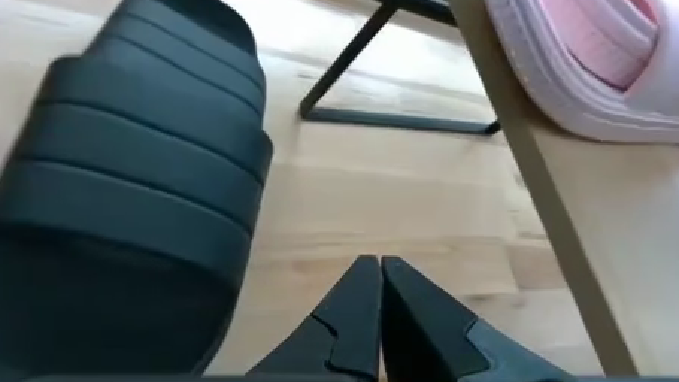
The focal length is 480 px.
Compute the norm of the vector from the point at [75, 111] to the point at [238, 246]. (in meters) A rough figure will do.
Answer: roughly 0.07 meters
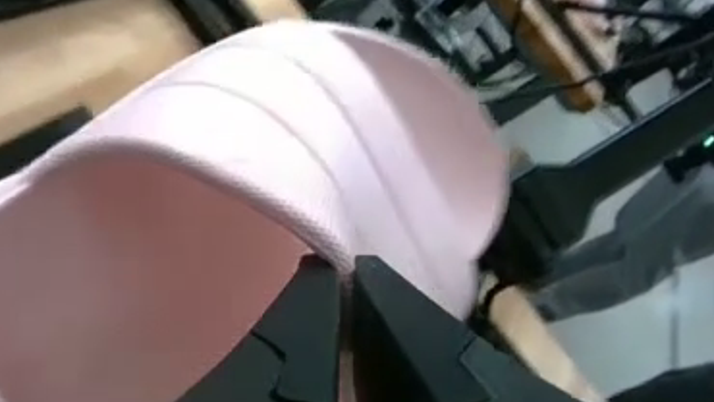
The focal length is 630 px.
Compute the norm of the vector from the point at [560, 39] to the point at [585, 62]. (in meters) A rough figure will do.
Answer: roughly 0.10 meters
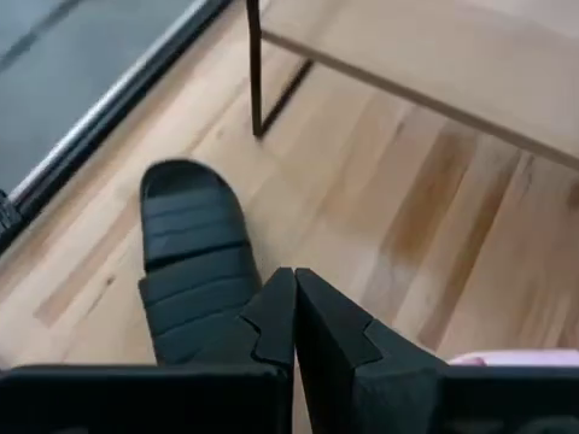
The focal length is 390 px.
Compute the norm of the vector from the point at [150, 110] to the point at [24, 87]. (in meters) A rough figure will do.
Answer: roughly 1.55 meters
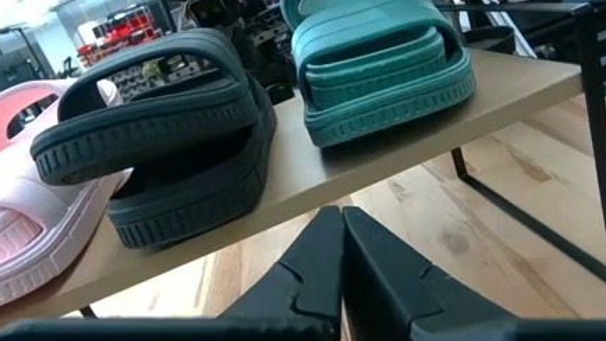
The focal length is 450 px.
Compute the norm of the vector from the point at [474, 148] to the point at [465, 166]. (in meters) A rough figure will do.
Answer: roughly 0.04 meters
